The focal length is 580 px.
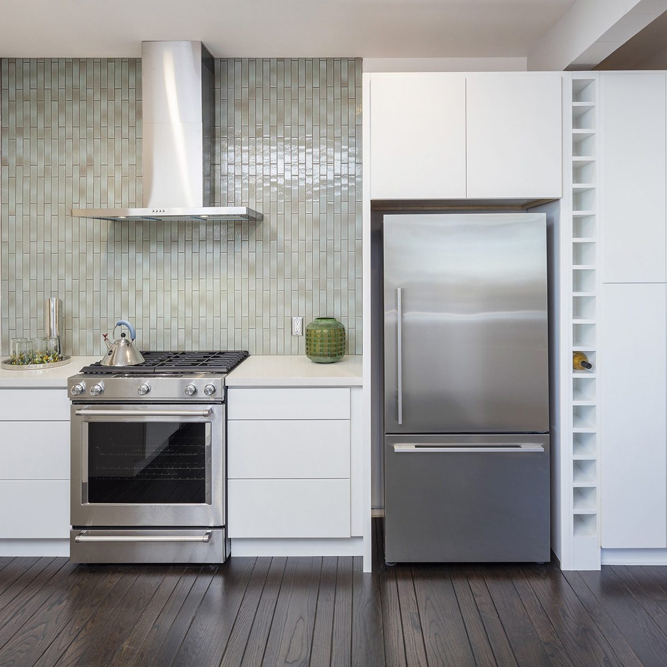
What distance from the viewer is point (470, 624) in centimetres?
218

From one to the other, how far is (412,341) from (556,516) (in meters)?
1.06

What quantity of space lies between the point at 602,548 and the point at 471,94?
2.11m

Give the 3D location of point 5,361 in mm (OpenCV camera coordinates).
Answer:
(-1724, 145, 3031)

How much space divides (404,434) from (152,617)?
4.14ft

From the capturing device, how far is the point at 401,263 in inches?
99.5

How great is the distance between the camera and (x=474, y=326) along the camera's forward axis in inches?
99.9

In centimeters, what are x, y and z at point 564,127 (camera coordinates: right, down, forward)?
(101, -90, 252)

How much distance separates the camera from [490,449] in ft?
8.45

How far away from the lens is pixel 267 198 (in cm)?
328

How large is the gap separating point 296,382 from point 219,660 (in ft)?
3.72

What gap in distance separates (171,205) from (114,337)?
87 centimetres

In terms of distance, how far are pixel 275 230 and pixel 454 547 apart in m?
1.91

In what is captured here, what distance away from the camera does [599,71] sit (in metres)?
2.62

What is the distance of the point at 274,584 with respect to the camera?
2.50 m

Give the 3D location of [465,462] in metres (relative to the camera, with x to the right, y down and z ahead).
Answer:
(0.59, 0.58, 2.58)

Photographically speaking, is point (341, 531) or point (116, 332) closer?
point (341, 531)

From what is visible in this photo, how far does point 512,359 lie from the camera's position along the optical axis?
2.55 m

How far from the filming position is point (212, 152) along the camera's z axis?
3.22 meters

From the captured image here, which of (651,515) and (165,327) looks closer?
(651,515)

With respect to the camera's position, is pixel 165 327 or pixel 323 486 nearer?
pixel 323 486
